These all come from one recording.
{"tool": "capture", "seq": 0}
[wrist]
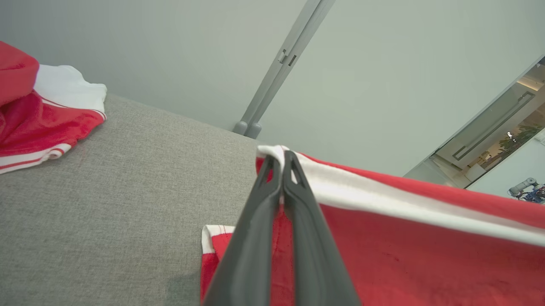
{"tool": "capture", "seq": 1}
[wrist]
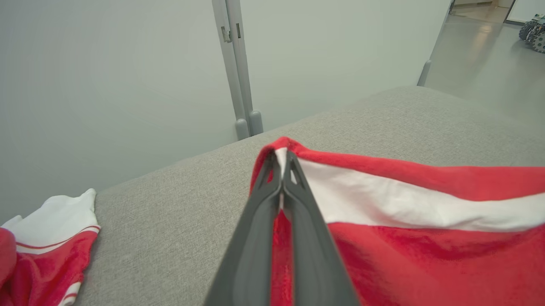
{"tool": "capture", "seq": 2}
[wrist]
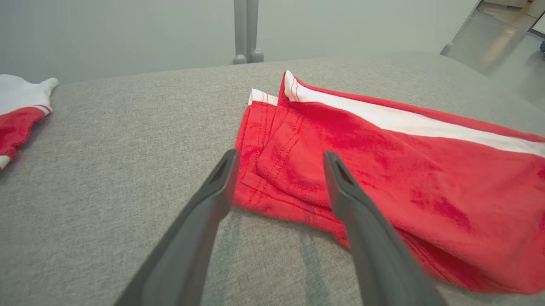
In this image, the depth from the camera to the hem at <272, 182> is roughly 13.6 centimeters.
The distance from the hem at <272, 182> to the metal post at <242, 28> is 50.6 centimeters.
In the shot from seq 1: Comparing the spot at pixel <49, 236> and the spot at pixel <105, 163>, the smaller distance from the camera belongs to the spot at pixel <49, 236>.
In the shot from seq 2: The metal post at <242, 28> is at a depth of 52.0 centimeters.
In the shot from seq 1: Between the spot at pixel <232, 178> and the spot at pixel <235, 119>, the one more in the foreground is the spot at pixel <232, 178>.
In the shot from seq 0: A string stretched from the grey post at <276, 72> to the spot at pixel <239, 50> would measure 12.0 centimeters.
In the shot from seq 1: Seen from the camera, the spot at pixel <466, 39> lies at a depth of 218.9 centimeters.
